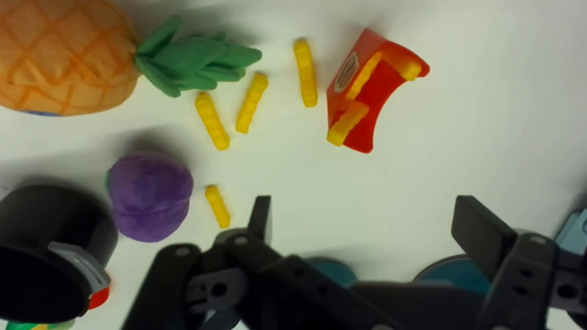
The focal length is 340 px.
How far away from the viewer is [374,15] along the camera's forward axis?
25.3 centimetres

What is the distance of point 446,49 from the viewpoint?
272 millimetres

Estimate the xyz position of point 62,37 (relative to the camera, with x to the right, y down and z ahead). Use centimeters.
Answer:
(-12.7, -7.1, 18.5)

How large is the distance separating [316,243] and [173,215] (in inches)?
7.31

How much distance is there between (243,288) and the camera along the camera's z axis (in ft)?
0.370

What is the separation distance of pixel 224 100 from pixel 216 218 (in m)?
0.134

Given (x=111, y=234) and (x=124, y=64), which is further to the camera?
(x=111, y=234)

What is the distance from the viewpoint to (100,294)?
41.1 cm

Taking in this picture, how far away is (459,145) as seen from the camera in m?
0.331

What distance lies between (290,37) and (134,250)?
0.975 ft

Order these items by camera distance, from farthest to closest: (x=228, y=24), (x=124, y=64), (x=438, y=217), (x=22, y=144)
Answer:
(x=438, y=217), (x=22, y=144), (x=228, y=24), (x=124, y=64)

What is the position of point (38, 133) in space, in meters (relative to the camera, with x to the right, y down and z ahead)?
(-0.219, -0.028, 0.289)

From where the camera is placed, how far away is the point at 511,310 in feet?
0.248

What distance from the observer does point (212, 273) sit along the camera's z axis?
111 millimetres

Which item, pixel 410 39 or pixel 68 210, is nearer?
pixel 410 39

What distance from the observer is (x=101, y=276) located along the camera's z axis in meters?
0.289

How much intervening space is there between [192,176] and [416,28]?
0.779 feet

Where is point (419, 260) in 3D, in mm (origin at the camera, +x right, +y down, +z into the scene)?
(164, 123, 441)

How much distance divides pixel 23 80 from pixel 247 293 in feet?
0.573

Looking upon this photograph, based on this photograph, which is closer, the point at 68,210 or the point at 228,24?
the point at 228,24

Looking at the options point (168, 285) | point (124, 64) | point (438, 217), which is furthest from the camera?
point (438, 217)

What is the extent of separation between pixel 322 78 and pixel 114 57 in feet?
0.500

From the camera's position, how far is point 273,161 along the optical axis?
32.8 centimetres
